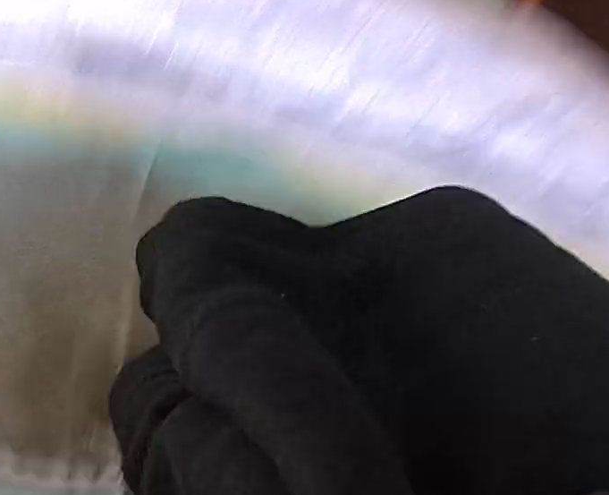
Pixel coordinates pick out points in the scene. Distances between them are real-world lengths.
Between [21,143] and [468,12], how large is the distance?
0.56 metres

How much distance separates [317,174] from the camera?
0.48 m

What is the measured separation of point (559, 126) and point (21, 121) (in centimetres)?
55.1

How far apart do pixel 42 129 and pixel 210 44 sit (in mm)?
245

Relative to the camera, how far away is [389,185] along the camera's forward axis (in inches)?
20.74

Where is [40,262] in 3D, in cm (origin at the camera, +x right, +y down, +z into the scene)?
(-11.6, 0.4, 28.0)

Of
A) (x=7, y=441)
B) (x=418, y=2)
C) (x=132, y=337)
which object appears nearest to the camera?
(x=7, y=441)

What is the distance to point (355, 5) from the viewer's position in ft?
2.13

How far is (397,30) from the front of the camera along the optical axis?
25.78 inches

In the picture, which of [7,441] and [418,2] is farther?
[418,2]

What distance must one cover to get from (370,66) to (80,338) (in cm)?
46.3

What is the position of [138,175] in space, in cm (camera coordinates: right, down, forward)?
(-9.5, -4.3, 37.5)

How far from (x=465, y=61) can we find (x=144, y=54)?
32.6 centimetres

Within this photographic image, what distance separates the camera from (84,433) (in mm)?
216

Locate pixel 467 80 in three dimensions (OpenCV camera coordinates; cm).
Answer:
(16.5, -17.8, 66.8)

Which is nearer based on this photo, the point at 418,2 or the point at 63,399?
the point at 63,399

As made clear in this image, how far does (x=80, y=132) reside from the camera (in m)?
0.40

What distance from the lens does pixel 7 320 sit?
243 mm

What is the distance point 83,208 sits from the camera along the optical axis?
0.33 metres

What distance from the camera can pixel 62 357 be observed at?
24.0cm

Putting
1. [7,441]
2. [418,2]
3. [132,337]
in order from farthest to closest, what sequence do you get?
[418,2]
[132,337]
[7,441]

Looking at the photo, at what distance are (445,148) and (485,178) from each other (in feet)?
0.16
